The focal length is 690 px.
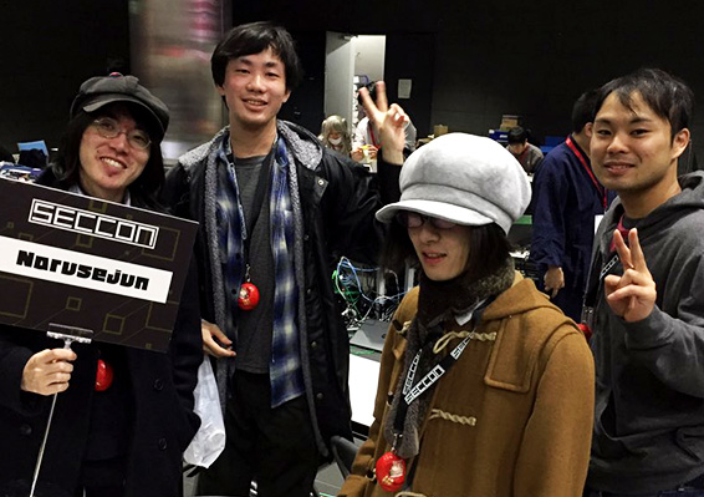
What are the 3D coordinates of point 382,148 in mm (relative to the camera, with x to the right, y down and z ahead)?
(73, -237, 1649)

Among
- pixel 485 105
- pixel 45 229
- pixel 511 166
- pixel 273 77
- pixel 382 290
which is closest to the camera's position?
pixel 511 166

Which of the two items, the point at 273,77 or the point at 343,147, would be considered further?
the point at 343,147

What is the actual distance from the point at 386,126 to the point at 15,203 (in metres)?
0.80

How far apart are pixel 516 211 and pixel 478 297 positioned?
15cm

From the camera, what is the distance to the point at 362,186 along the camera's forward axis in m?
1.90

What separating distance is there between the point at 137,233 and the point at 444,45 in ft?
36.6

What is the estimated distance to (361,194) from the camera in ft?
6.18

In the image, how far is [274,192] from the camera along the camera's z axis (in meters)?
1.81

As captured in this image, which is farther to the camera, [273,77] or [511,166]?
[273,77]

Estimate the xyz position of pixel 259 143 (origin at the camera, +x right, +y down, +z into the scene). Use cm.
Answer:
(-25, -28, 184)

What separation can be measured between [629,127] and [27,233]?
128cm

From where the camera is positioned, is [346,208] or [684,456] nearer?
[684,456]

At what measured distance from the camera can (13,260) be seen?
1365 mm

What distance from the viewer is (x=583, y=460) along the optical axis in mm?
1105

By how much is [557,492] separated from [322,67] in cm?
1212

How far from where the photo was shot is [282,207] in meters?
1.81

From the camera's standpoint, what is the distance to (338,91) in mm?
13069

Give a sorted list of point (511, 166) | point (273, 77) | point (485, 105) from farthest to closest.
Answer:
point (485, 105) > point (273, 77) > point (511, 166)

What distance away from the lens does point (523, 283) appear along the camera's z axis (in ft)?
3.89

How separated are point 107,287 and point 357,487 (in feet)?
2.16

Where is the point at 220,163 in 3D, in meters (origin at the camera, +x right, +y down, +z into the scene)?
(-0.35, -0.22, 1.84)

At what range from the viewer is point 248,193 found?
1.83m
